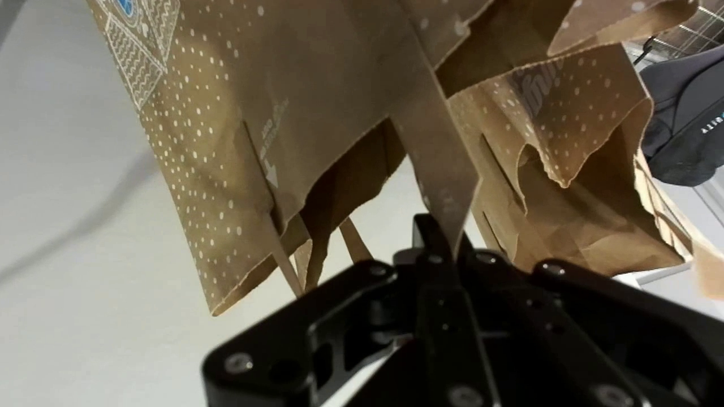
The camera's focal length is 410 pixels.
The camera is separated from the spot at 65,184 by 55.9cm.
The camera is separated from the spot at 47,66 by 67.1cm.
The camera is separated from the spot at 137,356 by 47.3cm.
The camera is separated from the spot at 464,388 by 7.1cm.
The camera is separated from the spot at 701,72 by 64.8cm.
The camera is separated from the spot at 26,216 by 51.8cm.
